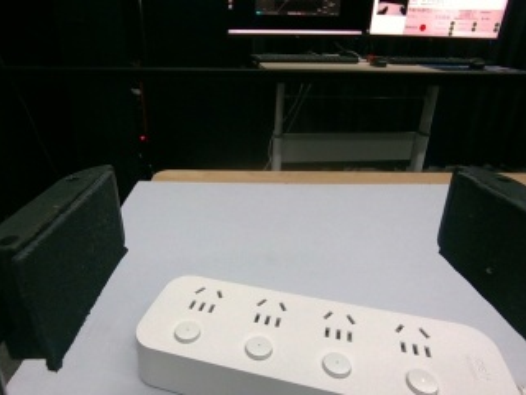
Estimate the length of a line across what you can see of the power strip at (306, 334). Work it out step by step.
Actual size ≈ 20.1 cm
Endpoints: (137, 334), (484, 334)
Apparent size = 484 - 137 = 347 px
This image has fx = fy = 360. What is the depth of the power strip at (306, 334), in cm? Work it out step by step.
Depth = focal length × actual size / apparent size = 360 × 20.1 / 347 = 20.9 cm
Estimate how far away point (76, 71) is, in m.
1.067
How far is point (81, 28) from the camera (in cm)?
123.9
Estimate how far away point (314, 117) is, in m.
2.171
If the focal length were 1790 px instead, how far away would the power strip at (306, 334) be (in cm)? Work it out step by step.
Depth = focal length × actual size / apparent size = 1790 × 20.1 / 347 = 103.7 cm
